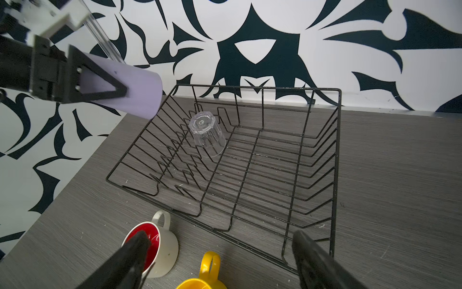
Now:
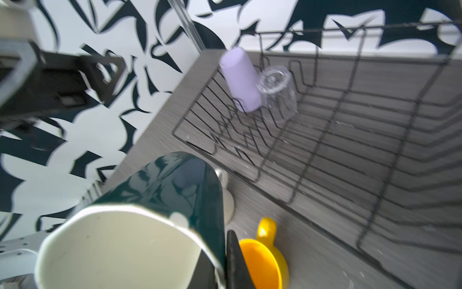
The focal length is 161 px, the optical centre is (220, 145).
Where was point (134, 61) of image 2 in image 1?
[60, 105]
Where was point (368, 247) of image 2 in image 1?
[288, 254]
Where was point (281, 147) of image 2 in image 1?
[217, 179]
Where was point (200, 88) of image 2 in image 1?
[140, 131]
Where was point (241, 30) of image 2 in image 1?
[177, 81]
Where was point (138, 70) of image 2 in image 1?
[64, 114]
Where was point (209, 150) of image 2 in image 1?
[151, 192]
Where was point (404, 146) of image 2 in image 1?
[299, 167]
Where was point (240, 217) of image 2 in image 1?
[185, 257]
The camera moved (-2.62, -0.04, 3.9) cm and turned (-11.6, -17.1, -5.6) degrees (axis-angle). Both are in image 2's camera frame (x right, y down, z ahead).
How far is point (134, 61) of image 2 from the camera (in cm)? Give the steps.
Match in image 1: (60, 105)
Lens distortion: small, but non-square pixels can throw off triangulation
Depth: about 63.1 cm
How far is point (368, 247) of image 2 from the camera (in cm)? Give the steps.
Match in image 1: (288, 254)
Lens distortion: small, but non-square pixels can throw off triangulation
Depth: about 24.5 cm
